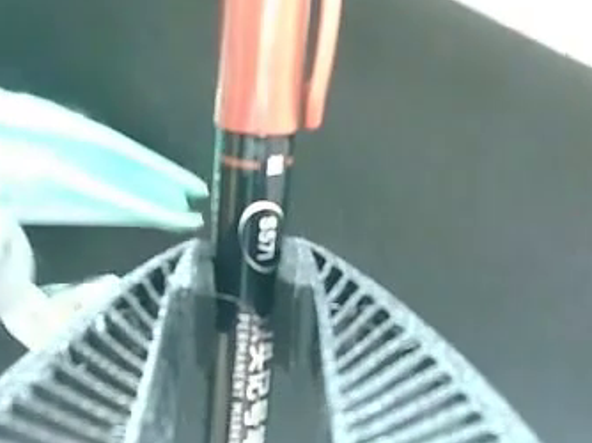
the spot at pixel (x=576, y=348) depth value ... 14 inches
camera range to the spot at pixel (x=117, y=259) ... 14 inches
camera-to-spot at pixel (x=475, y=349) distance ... 14 inches
